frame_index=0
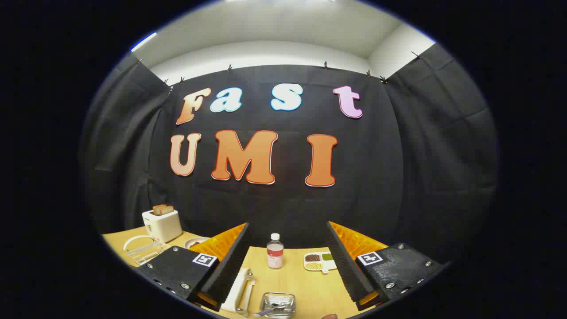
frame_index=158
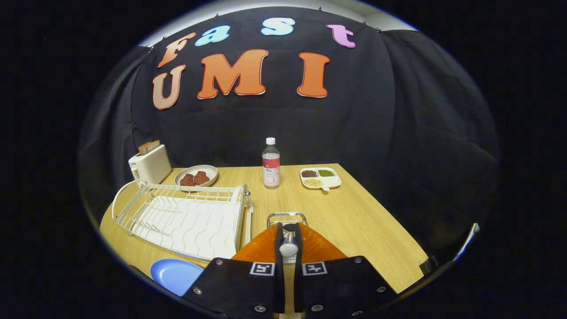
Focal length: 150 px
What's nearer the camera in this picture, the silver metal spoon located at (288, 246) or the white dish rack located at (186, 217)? The silver metal spoon.
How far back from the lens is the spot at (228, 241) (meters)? 0.258 meters.
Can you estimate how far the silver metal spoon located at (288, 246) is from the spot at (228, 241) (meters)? 0.247 meters.
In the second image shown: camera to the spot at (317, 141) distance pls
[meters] 0.724 meters.
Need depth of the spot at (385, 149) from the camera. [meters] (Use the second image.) 0.713 meters.
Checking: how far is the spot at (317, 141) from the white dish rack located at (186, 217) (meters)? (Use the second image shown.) 0.675 meters.
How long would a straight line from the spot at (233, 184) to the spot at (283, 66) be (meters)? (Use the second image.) 0.634 meters.
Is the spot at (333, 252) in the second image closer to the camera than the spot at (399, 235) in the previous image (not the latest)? Yes.
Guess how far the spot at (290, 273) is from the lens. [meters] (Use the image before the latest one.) 0.369 meters.
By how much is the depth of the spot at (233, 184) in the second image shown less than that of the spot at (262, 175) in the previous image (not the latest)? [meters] 0.193 meters.
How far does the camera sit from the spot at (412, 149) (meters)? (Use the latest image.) 0.527 meters.
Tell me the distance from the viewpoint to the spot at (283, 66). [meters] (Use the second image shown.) 0.523 meters.
